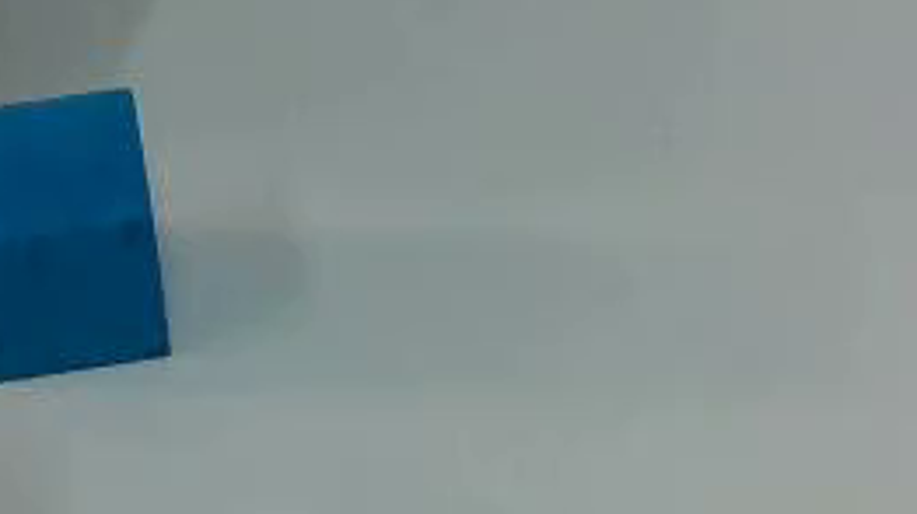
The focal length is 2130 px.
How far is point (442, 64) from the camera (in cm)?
60.8
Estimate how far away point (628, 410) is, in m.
0.518
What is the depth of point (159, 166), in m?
0.588
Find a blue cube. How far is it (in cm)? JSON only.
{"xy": [61, 232], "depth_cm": 50.1}
